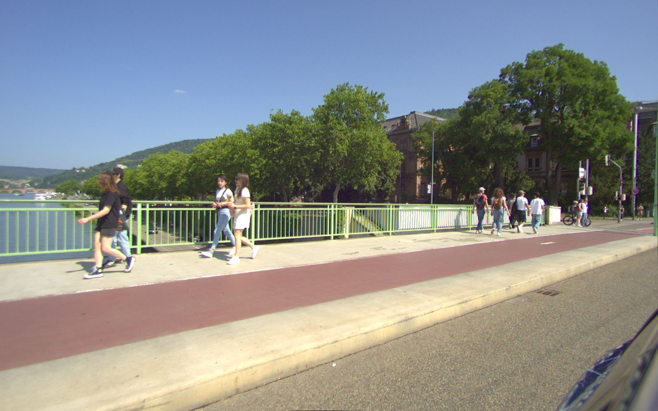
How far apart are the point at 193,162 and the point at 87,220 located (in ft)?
232

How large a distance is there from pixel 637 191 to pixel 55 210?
5136 centimetres

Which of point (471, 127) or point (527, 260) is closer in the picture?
point (527, 260)

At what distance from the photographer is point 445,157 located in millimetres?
47374

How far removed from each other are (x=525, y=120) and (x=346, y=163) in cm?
2661

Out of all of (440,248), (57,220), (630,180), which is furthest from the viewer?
(630,180)

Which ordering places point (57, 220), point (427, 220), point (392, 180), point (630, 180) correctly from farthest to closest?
1. point (392, 180)
2. point (630, 180)
3. point (427, 220)
4. point (57, 220)

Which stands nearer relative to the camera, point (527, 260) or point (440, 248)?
point (527, 260)

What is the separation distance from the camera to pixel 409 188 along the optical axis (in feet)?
234

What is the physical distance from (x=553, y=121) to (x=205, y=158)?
54783 millimetres

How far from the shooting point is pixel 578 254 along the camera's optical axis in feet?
28.1

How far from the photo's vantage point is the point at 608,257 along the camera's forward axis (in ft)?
28.3

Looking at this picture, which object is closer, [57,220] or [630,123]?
[57,220]

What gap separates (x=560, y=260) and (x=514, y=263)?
147 centimetres

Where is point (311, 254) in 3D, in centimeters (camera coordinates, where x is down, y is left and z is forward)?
(113, 30, 754)

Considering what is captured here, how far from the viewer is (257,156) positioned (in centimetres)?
4424

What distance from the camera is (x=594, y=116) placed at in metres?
36.3

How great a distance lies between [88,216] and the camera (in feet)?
16.1

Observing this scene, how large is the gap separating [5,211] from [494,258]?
31.0 feet

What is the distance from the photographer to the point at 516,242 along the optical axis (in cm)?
1059

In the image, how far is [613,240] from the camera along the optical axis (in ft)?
39.2

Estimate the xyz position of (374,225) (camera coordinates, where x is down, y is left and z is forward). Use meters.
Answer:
(0.74, -1.60, 11.00)

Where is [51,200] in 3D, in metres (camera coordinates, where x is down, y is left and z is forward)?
(-0.02, 4.88, 6.09)
